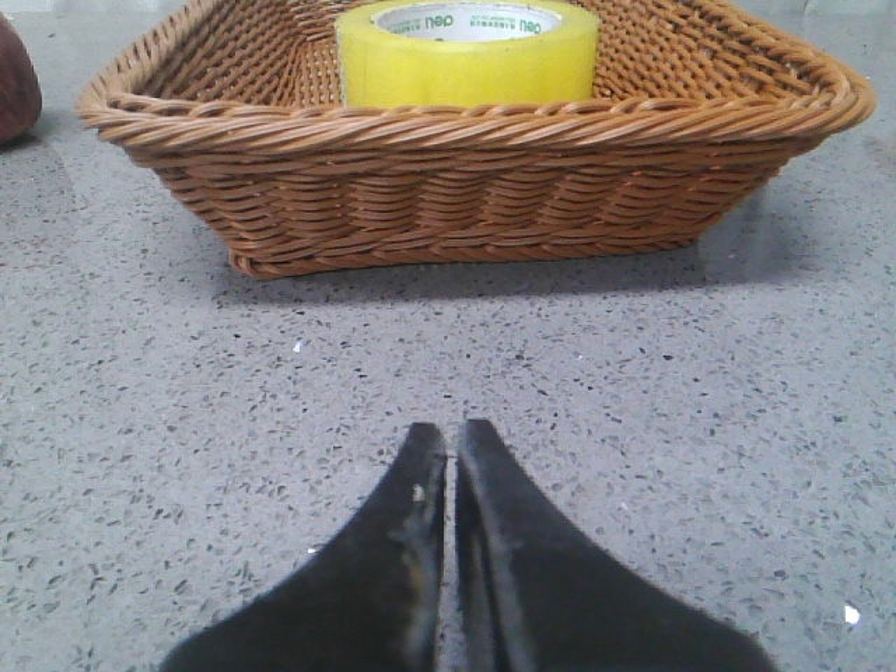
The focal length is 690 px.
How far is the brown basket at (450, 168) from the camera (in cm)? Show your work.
Physical span ≈ 20.4 cm
Edges: (104, 139), (822, 139)
Span in pixels = 822 - 104 = 718 px
Distance from the camera = focal length × physical span / span in pixels = 690 × 20.4 / 718 = 19.6 cm
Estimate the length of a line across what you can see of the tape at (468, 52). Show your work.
Physical span ≈ 10.3 cm
Edges: (339, 53), (595, 53)
Span in pixels = 595 - 339 = 256 px
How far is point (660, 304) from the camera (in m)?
0.23
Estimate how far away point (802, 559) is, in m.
0.15
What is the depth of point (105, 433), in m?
0.18
